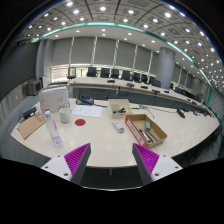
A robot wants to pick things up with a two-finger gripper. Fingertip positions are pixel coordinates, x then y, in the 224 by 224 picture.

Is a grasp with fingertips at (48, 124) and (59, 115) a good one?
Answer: No

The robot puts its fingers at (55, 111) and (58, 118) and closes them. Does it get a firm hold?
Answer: No

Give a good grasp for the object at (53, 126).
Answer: [[43, 121], [54, 113]]

